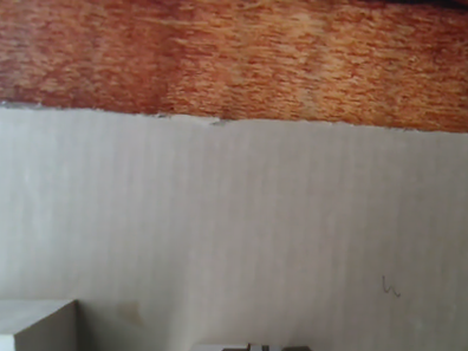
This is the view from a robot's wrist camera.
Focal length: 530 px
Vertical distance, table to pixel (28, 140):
0 millimeters
